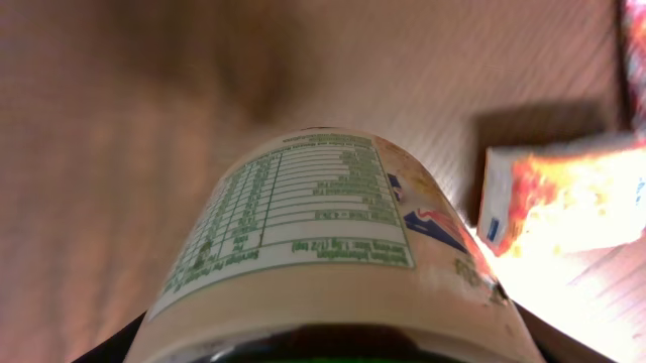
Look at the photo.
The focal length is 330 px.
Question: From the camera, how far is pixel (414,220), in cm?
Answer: about 6.4 cm

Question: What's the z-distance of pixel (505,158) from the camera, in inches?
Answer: about 5.9 in

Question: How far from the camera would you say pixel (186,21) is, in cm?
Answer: about 13.8 cm

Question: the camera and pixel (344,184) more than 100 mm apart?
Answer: no

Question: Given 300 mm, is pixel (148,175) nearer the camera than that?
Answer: yes

